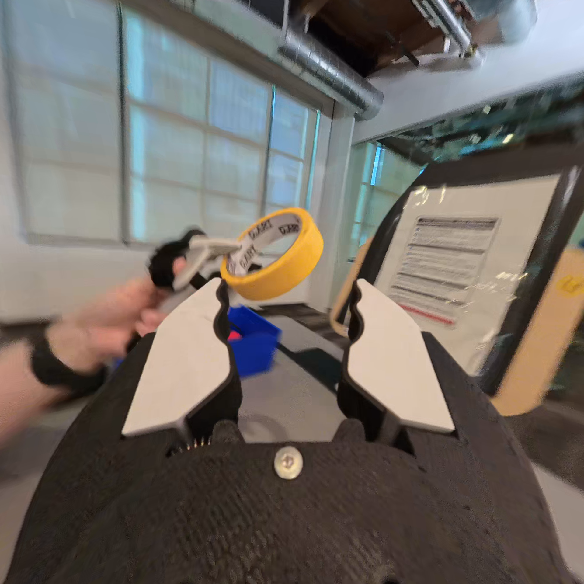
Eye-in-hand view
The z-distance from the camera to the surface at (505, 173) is 0.39 meters.
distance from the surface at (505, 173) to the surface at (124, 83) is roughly 3.11 meters
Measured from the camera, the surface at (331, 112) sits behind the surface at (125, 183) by 1.07 meters.
